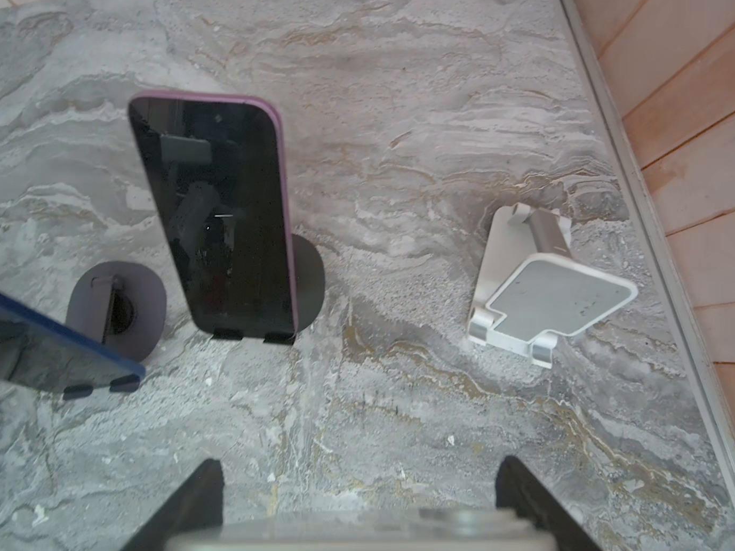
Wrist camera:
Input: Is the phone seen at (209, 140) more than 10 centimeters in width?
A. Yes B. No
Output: B
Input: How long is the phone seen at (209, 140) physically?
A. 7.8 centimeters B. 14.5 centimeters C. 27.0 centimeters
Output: B
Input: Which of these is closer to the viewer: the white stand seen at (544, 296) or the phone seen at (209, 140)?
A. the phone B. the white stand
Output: A
